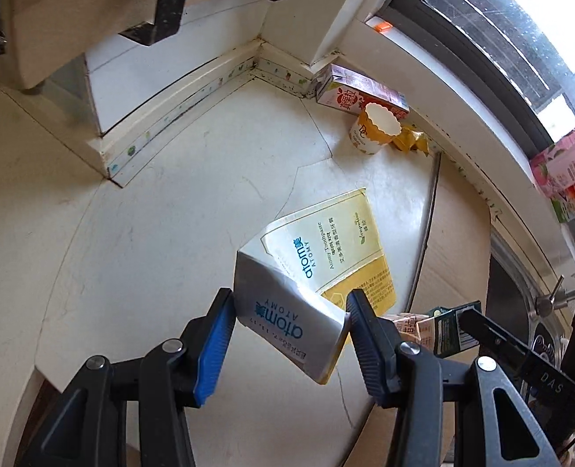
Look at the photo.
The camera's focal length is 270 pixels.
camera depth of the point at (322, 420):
20.0 cm.
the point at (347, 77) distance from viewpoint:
31.2 cm.
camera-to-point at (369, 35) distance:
30.9 cm.
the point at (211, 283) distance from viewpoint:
21.6 cm.
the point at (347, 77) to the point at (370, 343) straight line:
33.9 cm.
